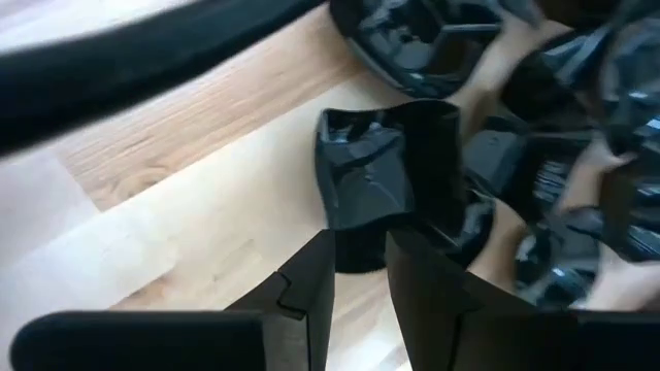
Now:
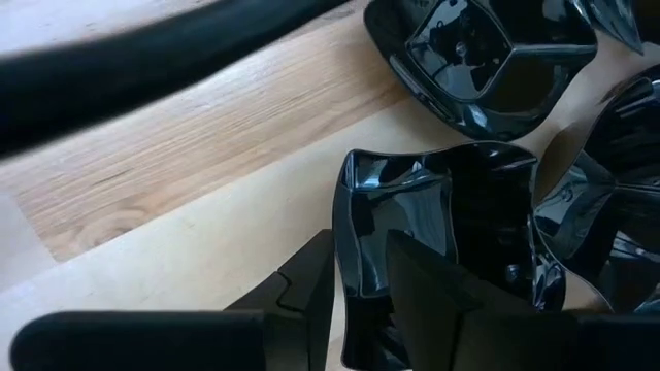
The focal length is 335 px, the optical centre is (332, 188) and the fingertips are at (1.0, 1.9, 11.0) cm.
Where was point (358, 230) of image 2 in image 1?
[334, 180]
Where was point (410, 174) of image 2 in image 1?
[371, 132]
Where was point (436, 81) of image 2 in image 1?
[385, 56]
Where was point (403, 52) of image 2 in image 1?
[358, 33]
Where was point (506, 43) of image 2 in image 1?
[437, 24]
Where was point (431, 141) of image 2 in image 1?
[385, 101]
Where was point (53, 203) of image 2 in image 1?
[94, 164]
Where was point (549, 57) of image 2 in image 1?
[468, 33]
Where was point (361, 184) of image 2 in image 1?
[333, 141]
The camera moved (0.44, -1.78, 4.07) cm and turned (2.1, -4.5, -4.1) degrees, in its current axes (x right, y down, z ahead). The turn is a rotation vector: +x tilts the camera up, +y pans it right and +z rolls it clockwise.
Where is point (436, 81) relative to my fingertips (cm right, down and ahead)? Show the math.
Same point in image 1: (385, 56)
Lens distortion: small
With the camera's turn undone = (385, 56) rotated by (-2.1, 4.5, 4.1) degrees = (420, 73)
Disparity in x = 420 − 436 = -16 px
Pixels from centre = 420 − 332 = 88 px
Depth = (focal length × move right − pixels from centre × move ahead) ÷ disparity = (335 × 0.44 − 88 × 4.07) ÷ (-16) = (147.4 − 358.16) ÷ (-16) = -210.76 ÷ (-16) = 13.2 cm
Right of the camera = (x − centre x) × depth ÷ focal length = (436 − 332) × 13.2 ÷ 335 = 4.1 cm
Down from the camera = (y − centre y) × depth ÷ focal length = (81 − 188) × 13.2 ÷ 335 = -4.2 cm
From the fingertips = (right, down, depth) − fingertips = (4.1, -4.2, 13.2) − (1.0, 1.9, 11.0) = (3.1, -6.1, 2.2) cm
Between the fingers? no
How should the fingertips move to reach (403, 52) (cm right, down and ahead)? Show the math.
Same point in image 1: (358, 33)
Lens distortion: small
With the camera's turn undone = (358, 33) rotated by (-2.1, 4.5, 4.1) degrees = (395, 49)
Disparity in x = 395 − 403 = -8 px, too small to triangulate
Depth by eye ≈ 13.5 cm
Right of the camera = (x − centre x) × depth ÷ focal length = (403 − 332) × 13.5 ÷ 335 = 2.9 cm
Down from the camera = (y − centre y) × depth ÷ focal length = (52 − 188) × 13.5 ÷ 335 = -5.5 cm
From the fingertips = (right, down, depth) − fingertips = (2.9, -5.5, 13.5) − (1.0, 1.9, 11.0) = (1.9, -7.4, 2.5) cm
Between the fingers? no
